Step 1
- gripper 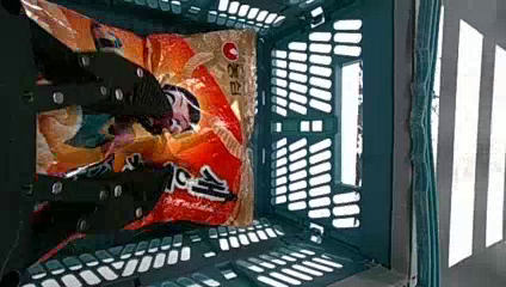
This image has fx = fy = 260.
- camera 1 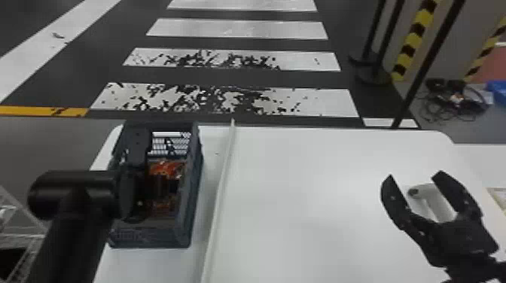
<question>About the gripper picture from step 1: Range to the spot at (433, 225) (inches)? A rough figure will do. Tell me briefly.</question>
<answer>Its depth is about 6in.</answer>
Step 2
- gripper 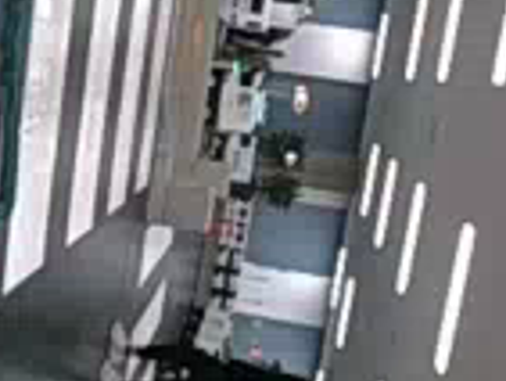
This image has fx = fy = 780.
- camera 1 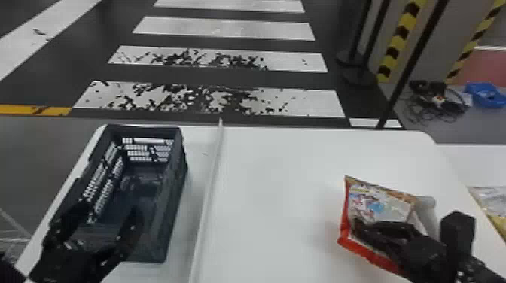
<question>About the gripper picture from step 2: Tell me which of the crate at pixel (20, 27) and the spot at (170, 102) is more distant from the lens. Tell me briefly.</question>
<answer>The spot at (170, 102), it's more distant.</answer>
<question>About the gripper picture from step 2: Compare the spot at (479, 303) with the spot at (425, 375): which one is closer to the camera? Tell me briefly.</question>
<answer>The spot at (479, 303) is nearer.</answer>
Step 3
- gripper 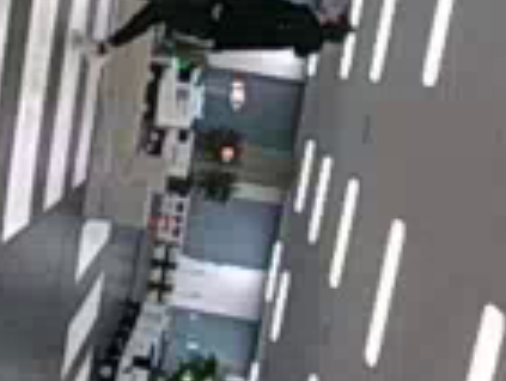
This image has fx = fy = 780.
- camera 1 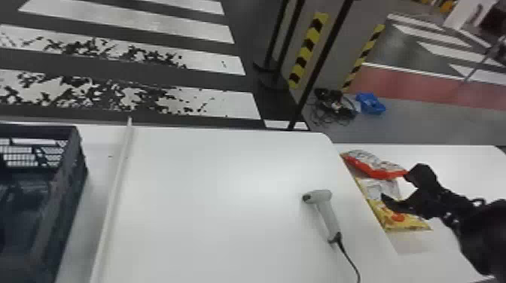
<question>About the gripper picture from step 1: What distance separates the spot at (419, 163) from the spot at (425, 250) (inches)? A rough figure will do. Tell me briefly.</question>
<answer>I get 2in.</answer>
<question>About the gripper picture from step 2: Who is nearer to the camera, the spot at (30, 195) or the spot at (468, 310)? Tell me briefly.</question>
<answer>The closer one is the spot at (30, 195).</answer>
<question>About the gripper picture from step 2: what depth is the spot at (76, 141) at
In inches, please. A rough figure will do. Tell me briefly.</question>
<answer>Approximately 160in.</answer>
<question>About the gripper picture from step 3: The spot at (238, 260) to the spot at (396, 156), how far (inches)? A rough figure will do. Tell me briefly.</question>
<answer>About 219in.</answer>
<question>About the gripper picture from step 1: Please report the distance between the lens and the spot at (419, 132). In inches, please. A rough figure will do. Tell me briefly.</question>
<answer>6in, roughly.</answer>
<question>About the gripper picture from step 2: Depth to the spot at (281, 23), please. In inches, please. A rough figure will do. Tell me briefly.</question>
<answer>Approximately 392in.</answer>
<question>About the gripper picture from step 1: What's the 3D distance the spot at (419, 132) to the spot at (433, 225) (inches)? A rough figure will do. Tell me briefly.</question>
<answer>About 2in, straight-line.</answer>
